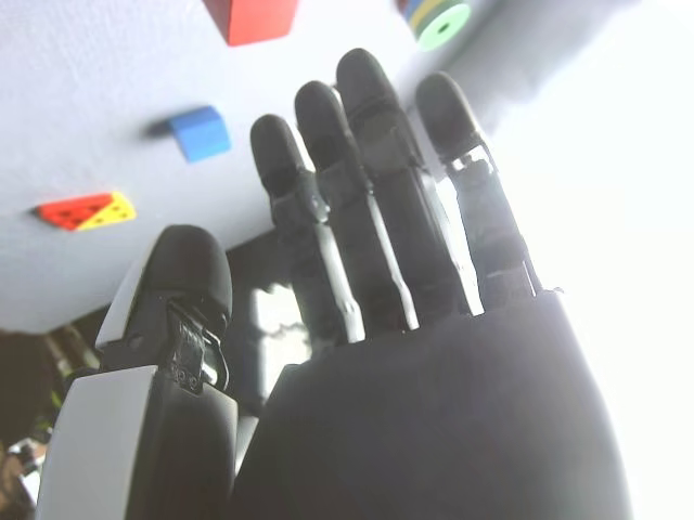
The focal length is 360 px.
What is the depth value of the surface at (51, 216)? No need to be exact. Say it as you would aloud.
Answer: Twenty-six centimetres
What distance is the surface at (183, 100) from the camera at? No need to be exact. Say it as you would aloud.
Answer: Twenty-four centimetres
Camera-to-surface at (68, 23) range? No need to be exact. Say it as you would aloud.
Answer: Fifteen centimetres
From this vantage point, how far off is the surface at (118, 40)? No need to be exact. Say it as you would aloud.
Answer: Seventeen centimetres
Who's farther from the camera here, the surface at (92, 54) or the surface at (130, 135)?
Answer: The surface at (130, 135)
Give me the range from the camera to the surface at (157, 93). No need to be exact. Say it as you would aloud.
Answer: Twenty-two centimetres
